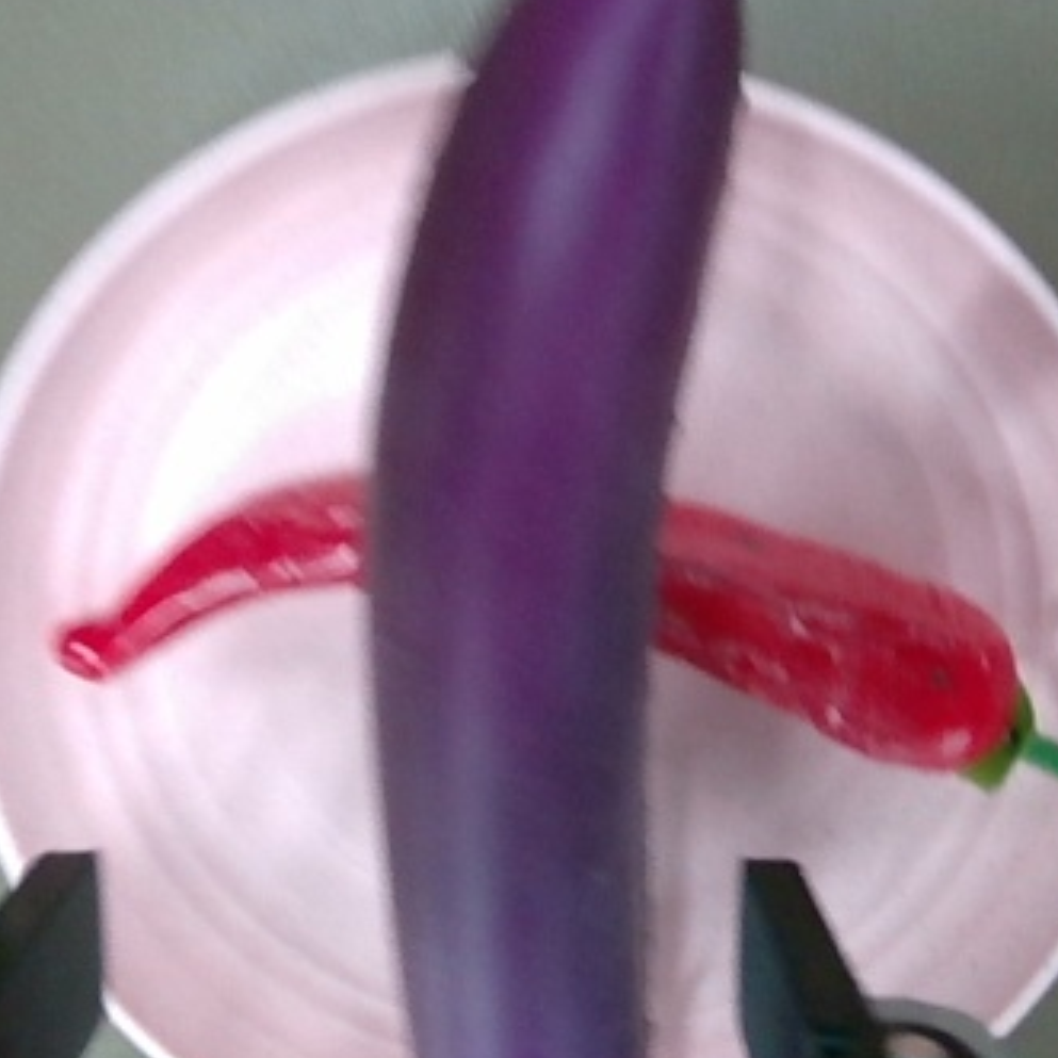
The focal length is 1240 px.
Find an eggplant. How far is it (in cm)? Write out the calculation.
Pixel: (544, 311)
Edges: (373, 524), (653, 548)
Size in the image = √((653 − 373)² + (548 − 524)²) = 281 px
True size ≈ 3.6 cm
Distance = focal length × true size ÷ size in the image = 1240 × 3.6 ÷ 281 = 15.9 cm
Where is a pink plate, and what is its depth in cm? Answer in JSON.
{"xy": [899, 401], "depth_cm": 20.6}
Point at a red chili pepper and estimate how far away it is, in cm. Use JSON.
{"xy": [880, 656], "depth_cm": 18.7}
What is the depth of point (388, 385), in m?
0.155
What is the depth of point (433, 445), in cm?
15.0
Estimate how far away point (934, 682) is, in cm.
18.7
